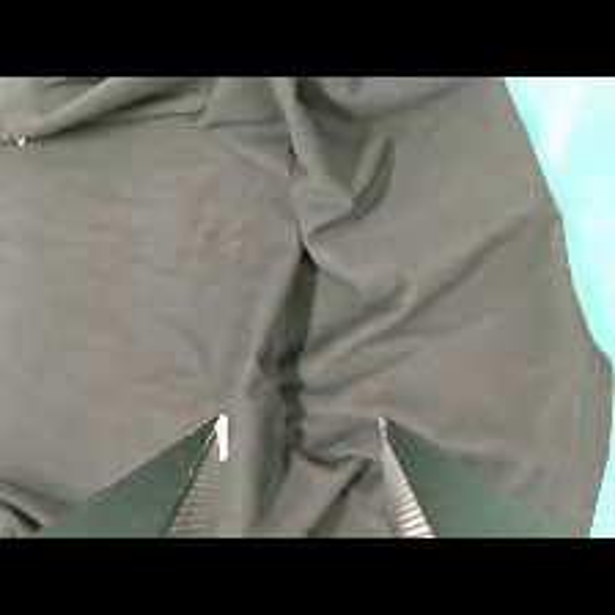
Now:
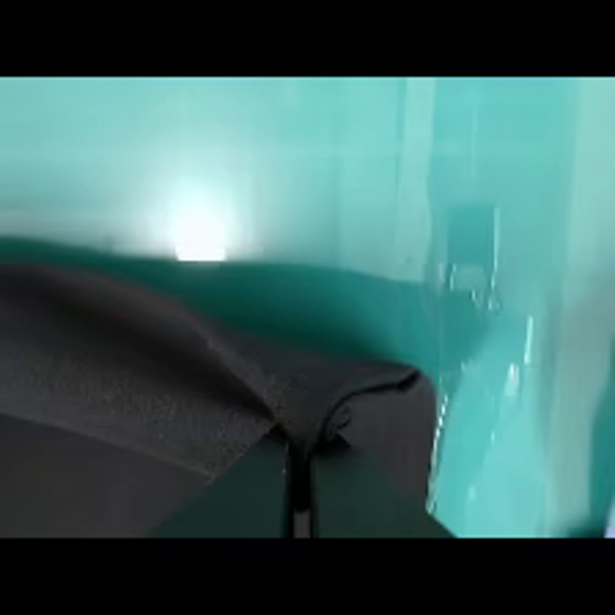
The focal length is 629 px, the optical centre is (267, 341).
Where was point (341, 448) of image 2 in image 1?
on the gripper
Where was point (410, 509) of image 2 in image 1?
on the gripper
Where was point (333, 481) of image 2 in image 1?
on the gripper
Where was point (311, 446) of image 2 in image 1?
on the gripper
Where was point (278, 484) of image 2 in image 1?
on the gripper
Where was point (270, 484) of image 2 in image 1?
on the gripper
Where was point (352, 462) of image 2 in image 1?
on the gripper
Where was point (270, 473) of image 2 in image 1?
on the gripper
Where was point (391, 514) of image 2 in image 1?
on the gripper
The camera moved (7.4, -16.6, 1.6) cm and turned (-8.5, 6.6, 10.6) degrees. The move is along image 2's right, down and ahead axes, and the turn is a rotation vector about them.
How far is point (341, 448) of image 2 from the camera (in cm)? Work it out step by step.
In image 1: it moves with the camera, so can't triangulate
Estimated depth: about 14.2 cm
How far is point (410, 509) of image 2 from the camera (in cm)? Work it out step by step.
In image 1: it moves with the camera, so can't triangulate
Estimated depth: about 11.2 cm
